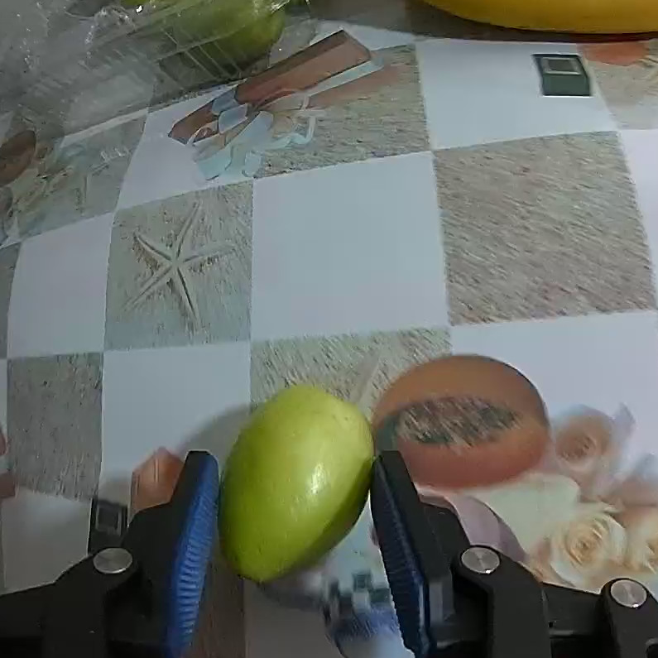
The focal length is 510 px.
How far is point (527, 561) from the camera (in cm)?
12.4
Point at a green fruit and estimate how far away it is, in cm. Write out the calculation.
Location: (298, 482)
Opposite edges: (227, 460), (359, 515)
Span in pixels = sqrt((359 - 227)^2 + (515 - 460)^2) = 143 px
Actual span: about 3.5 cm
Distance from the camera = focal length * actual span / span in pixels = 510 * 3.5 / 143 = 12.5 cm
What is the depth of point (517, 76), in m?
0.157
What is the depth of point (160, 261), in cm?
19.8
